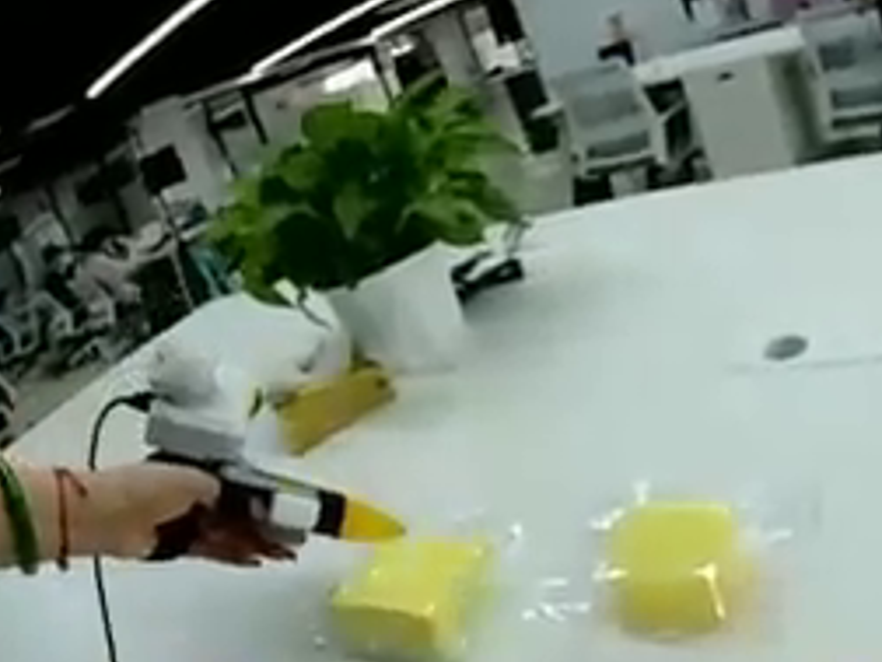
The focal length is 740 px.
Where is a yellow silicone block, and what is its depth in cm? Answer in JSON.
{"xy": [680, 572], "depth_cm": 36.8}
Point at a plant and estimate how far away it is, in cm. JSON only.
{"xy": [376, 187], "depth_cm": 77.2}
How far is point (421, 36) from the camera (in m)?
5.397
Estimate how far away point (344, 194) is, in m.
0.728
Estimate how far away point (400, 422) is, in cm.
75.4
